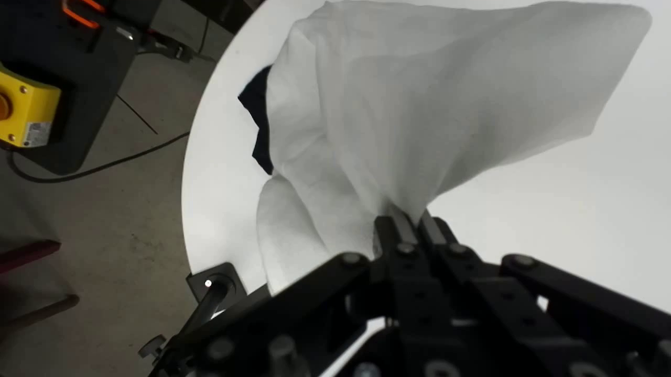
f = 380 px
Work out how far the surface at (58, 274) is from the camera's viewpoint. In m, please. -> 1.59
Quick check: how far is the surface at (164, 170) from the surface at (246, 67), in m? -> 1.02
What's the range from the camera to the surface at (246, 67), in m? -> 0.61
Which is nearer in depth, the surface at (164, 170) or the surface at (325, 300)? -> surface at (325, 300)
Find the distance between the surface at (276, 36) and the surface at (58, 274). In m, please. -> 1.56
